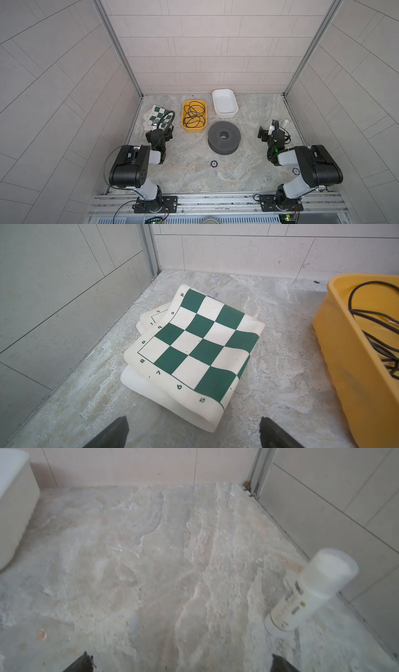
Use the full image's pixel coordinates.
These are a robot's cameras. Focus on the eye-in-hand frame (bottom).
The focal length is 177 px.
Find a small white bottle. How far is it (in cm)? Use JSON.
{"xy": [311, 591], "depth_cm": 13.6}
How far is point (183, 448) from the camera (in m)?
0.39
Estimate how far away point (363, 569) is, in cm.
25.8
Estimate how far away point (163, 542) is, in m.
0.27
